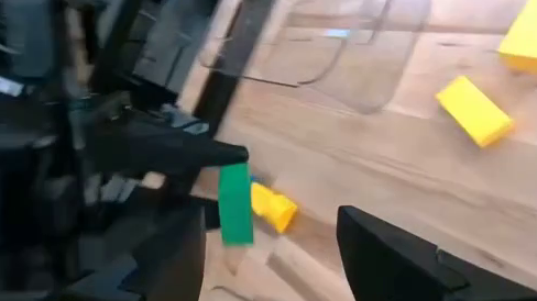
Lateral avoidance of the yellow block seen at column 483, row 120: which direction should the gripper move?
Left.
If the green block seen at column 233, row 181 stays put, does the yellow block seen at column 483, row 120 need a nudge closer to the camera or farther from the camera to meet it?
Closer.
Gripper to the right of the green block seen at column 233, row 181?
Yes.
Looking at the frame, which way is the green block seen at column 233, row 181 from the yellow block seen at column 483, row 120, up or down?
Down.
